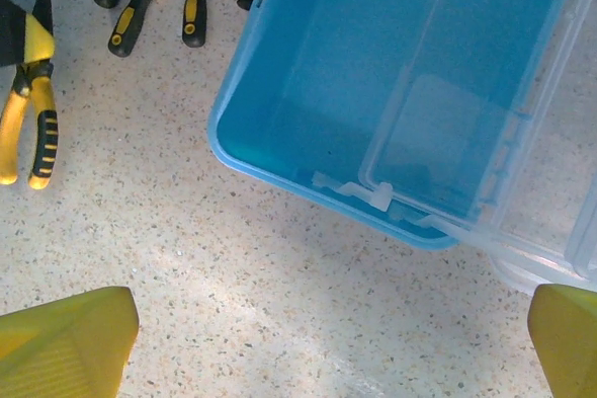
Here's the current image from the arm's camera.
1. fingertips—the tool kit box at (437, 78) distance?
roughly 21.4cm
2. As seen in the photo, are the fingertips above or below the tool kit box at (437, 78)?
below
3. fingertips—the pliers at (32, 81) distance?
roughly 32.1cm
